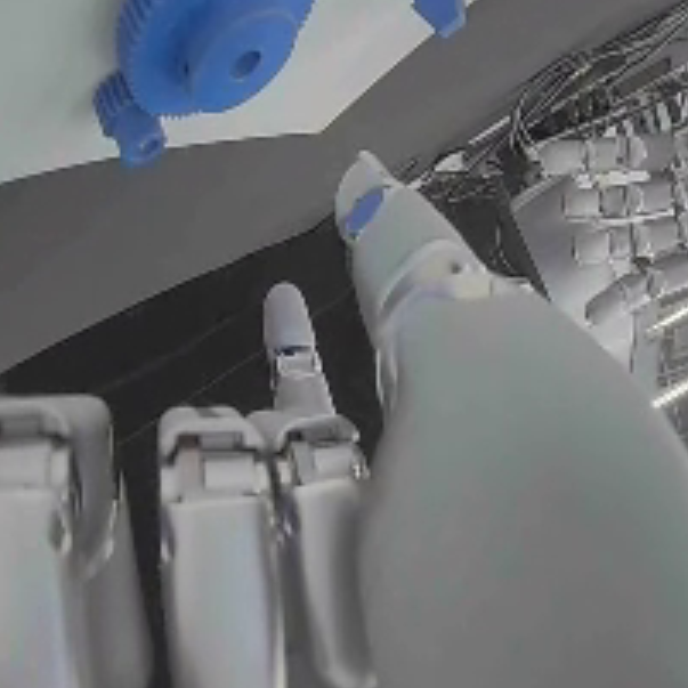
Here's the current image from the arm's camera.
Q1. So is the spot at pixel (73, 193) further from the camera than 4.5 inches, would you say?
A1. yes

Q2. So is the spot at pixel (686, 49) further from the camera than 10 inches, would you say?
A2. yes

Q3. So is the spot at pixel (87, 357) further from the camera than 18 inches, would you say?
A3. yes

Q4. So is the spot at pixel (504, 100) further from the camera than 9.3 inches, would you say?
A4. yes

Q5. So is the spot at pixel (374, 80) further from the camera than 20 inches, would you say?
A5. no

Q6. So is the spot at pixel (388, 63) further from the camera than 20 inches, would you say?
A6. no

